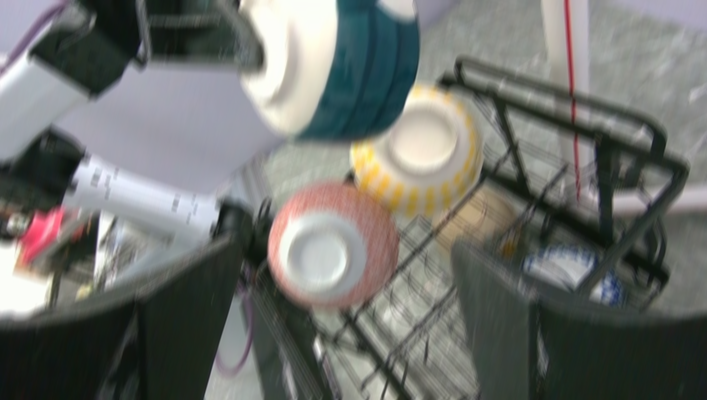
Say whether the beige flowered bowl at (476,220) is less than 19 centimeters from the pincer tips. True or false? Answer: false
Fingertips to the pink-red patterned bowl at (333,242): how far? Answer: The fingertips are 12.3 centimeters from the pink-red patterned bowl at (333,242).
